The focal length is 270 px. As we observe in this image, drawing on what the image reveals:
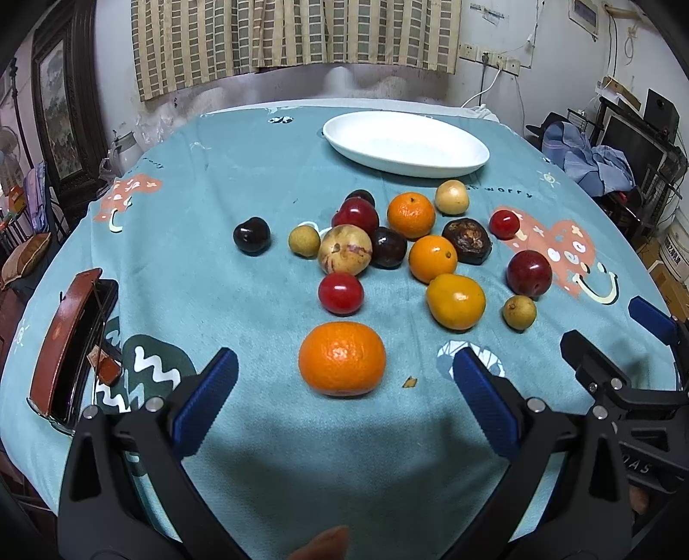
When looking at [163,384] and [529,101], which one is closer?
[163,384]

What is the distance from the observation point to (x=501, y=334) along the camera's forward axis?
0.17 m

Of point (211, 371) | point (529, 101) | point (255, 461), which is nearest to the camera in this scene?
point (211, 371)

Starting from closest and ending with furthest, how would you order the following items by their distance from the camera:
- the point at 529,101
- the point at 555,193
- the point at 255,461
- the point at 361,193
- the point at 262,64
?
the point at 255,461 < the point at 361,193 < the point at 555,193 < the point at 262,64 < the point at 529,101

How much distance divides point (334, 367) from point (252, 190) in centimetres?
24.7

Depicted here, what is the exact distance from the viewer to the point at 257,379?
0.478ft

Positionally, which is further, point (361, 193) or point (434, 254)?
point (361, 193)

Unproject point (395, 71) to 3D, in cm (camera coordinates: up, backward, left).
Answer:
(88.5, -90.0, -22.4)

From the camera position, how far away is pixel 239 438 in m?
0.12

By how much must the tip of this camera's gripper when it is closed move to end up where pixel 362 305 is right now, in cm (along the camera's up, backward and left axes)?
(1.2, -5.5, -1.3)

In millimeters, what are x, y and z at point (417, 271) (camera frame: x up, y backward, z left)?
(1, -189, -54)

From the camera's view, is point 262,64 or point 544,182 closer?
point 544,182

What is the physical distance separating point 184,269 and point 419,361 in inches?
8.04

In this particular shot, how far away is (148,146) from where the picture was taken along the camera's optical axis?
2.584 ft

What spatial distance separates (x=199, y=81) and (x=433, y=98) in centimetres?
108.5

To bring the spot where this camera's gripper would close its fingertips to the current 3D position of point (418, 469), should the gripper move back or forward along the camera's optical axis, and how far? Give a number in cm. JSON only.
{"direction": "back", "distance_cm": 2.3}

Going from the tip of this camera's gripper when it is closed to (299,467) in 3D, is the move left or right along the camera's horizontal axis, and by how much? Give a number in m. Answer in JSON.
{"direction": "left", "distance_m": 0.023}

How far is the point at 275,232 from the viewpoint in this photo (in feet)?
0.79

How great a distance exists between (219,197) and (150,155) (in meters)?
0.31

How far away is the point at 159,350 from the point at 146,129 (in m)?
1.13

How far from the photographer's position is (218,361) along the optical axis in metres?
0.09

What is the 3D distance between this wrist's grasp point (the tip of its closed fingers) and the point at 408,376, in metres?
0.05

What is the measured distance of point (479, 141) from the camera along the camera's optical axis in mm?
354

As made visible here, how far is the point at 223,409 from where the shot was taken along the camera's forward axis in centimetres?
13.0

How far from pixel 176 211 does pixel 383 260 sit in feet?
0.81

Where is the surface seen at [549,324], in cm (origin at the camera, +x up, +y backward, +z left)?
(-4.1, -16.5, -16.8)

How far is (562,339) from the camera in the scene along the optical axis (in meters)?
0.11
